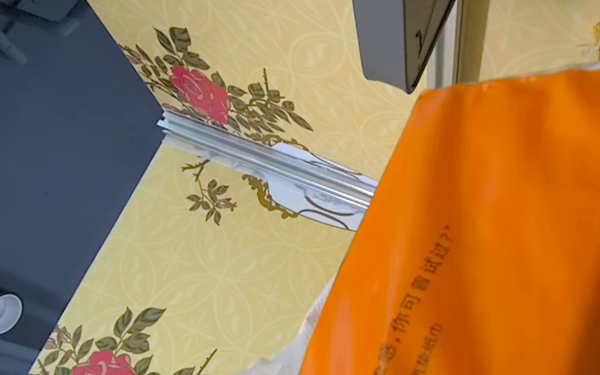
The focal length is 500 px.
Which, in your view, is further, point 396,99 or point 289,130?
point 289,130

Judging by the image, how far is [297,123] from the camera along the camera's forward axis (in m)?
0.820

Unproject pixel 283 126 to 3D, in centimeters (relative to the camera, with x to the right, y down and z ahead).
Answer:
(-1.7, -8.5, 84.9)

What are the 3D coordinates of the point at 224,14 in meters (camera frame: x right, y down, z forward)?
(-0.084, -0.197, 0.716)

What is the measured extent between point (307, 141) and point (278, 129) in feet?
0.165

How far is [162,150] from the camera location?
1011 mm

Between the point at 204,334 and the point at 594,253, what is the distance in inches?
31.65

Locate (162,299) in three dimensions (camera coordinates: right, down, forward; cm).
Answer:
(-21.3, 17.4, 87.4)

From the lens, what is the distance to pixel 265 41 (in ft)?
2.323

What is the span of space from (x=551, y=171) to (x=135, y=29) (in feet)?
2.707

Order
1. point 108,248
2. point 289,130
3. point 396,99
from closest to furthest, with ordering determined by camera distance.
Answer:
point 396,99
point 289,130
point 108,248

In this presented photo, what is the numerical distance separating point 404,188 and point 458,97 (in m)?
0.026

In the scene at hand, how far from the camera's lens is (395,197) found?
0.113m

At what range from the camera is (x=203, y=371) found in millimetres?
806

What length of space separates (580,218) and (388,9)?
0.245 metres

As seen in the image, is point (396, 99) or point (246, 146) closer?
point (396, 99)

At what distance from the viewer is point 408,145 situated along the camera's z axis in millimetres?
120

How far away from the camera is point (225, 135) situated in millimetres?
961

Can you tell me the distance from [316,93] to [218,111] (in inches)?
9.45

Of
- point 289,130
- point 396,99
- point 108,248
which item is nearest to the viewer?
point 396,99

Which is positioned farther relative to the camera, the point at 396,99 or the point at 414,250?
the point at 396,99

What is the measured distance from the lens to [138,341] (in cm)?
84.6

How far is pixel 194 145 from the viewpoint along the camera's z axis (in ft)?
3.223
